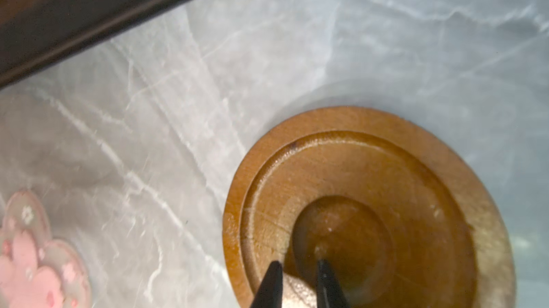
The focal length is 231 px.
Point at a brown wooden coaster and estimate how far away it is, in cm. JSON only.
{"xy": [369, 226], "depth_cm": 8.8}
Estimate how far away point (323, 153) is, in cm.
9.3
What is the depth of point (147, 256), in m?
0.142
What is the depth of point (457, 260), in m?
0.077
